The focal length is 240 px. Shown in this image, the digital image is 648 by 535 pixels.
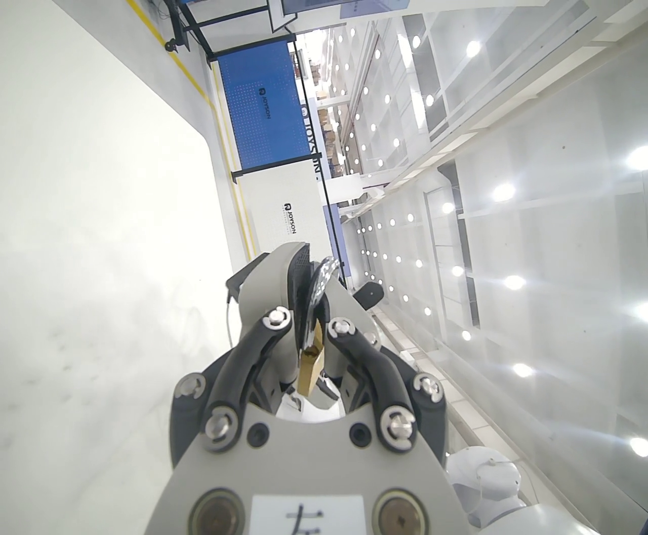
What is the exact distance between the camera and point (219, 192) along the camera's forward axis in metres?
2.59

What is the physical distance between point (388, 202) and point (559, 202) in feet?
17.48

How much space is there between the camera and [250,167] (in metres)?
3.10

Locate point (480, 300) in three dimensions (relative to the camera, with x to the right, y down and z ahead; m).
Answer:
(4.460, 0.859, 6.365)

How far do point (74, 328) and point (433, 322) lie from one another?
9.44m

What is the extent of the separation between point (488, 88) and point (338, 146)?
490.9cm

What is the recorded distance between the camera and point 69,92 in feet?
0.74

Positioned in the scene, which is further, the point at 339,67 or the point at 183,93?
the point at 339,67

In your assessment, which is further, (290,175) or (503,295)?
(503,295)

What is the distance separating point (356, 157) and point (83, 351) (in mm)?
9460

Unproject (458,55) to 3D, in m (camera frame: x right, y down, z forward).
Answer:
(2.872, -4.220, 4.486)

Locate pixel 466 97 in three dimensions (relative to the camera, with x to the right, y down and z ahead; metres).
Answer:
(3.107, -3.497, 4.709)

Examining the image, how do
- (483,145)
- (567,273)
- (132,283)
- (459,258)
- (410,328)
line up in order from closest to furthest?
(132,283), (567,273), (483,145), (459,258), (410,328)

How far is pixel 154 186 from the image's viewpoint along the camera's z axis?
1.178ft

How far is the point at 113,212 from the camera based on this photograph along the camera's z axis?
0.27m

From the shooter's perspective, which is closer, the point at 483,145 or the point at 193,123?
the point at 193,123

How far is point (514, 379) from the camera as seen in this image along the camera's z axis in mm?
5764

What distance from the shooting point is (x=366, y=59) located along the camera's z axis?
6.85 m

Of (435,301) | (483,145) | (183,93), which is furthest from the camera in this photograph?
(435,301)

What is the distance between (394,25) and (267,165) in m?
6.09

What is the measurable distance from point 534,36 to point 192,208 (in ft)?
18.39

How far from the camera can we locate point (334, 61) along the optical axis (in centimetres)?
732.1

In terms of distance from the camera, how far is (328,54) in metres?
7.20
